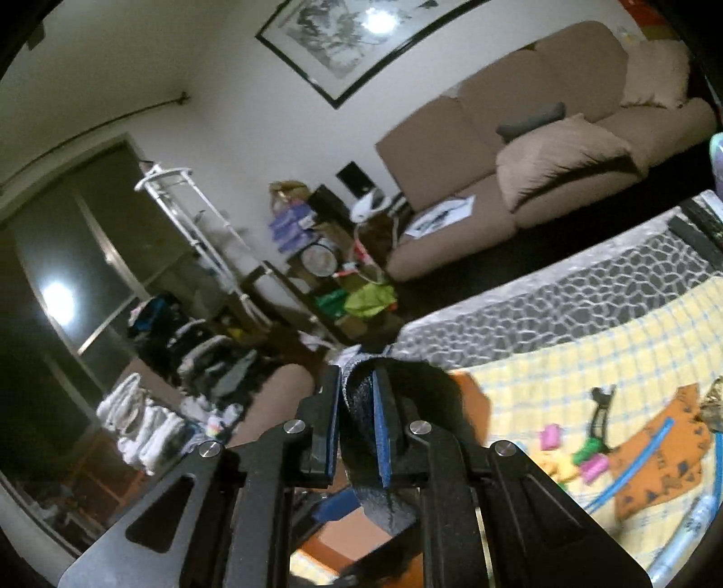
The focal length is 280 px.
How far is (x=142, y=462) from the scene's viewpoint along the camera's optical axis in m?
0.587

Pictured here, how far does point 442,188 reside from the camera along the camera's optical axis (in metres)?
1.401

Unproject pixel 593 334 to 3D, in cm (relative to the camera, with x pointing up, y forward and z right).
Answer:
(-5.0, 30.0, 35.7)

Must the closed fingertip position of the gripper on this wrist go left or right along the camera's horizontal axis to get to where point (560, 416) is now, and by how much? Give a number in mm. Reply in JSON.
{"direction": "right", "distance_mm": 262}

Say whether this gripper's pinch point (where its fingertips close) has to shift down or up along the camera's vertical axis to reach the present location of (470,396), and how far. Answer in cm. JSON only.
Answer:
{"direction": "down", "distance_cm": 8.5}

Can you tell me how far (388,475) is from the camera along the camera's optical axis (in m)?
0.064

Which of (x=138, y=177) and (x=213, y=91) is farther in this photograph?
(x=213, y=91)

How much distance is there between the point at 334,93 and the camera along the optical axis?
1468mm

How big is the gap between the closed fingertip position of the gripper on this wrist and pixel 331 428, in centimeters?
5.0

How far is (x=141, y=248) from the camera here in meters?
1.370

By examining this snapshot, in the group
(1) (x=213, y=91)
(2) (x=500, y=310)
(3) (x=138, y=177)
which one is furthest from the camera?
(1) (x=213, y=91)

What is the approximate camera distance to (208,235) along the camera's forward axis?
64.78 inches

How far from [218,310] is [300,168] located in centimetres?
121.8

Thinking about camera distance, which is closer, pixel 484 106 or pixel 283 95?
pixel 484 106

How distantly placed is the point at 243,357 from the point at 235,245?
0.996 meters

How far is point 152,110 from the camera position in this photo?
1.495m

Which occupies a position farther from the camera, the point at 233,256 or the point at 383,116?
the point at 233,256

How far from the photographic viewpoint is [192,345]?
1.041 metres

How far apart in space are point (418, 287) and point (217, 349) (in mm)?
927

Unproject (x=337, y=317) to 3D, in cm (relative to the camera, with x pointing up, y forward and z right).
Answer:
(-11.3, 180.2, -11.6)

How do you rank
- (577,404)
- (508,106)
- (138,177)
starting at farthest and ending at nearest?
(138,177) → (508,106) → (577,404)

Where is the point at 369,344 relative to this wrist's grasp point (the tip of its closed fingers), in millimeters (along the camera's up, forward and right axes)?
(-228, 1531, 84)

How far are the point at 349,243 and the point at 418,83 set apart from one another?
1.167 meters

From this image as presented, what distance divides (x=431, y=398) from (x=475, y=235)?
3.176 feet

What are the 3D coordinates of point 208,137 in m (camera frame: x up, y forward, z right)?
(1.402, 1.856, -1.259)

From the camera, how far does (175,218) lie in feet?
3.321

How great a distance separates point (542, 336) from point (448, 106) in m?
1.362
